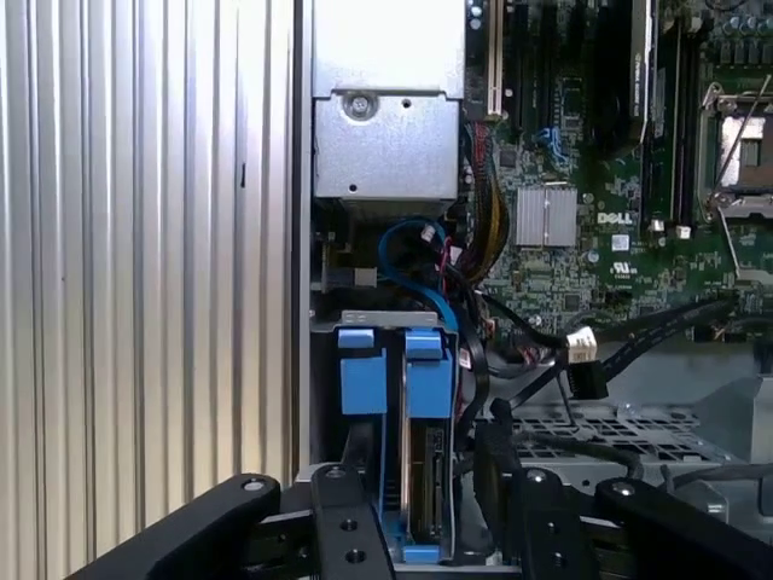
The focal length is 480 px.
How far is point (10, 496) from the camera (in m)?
0.38
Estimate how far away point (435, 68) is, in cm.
20.4
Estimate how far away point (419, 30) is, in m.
0.20
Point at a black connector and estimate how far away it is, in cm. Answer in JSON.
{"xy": [586, 375], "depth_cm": 17.4}
